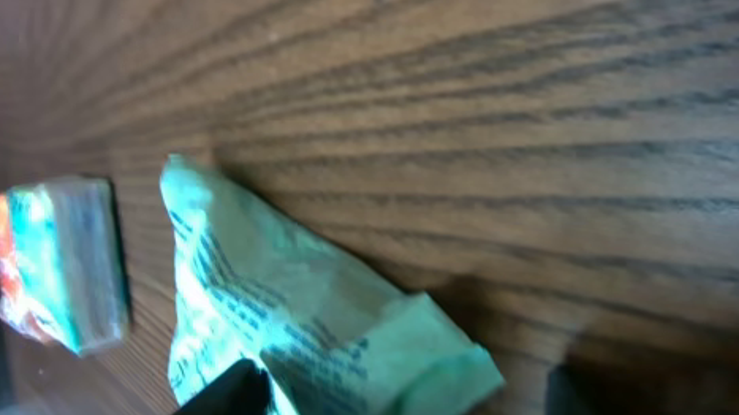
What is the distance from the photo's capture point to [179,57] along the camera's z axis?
17.9cm

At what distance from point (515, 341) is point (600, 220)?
31 millimetres

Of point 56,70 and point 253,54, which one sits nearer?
point 253,54

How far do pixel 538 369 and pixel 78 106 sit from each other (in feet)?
0.811

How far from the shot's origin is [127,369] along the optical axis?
0.273 m

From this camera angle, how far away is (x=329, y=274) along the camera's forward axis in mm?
123

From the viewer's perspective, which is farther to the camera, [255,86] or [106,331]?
[106,331]

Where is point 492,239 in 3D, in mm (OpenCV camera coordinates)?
(25, 6, 101)

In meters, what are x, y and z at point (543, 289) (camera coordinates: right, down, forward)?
(0.033, 0.015, 0.094)

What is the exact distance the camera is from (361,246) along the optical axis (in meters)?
0.129

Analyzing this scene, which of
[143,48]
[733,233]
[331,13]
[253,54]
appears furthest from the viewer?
[143,48]

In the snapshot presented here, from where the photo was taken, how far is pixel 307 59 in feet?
0.431

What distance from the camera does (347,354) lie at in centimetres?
9.9

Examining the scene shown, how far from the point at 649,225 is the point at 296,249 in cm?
8.5

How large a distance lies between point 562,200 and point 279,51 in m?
0.087

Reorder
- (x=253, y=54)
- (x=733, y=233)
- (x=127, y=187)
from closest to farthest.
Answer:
(x=733, y=233) < (x=253, y=54) < (x=127, y=187)

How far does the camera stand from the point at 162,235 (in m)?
0.213

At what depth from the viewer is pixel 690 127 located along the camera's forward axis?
0.072 m

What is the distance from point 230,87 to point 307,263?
6.5 centimetres

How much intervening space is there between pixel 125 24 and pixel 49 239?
3.76 inches

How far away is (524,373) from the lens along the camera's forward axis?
0.330 ft

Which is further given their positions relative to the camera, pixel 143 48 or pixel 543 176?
pixel 143 48

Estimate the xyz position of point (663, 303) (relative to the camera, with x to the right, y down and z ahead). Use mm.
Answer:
(48, 16, 79)
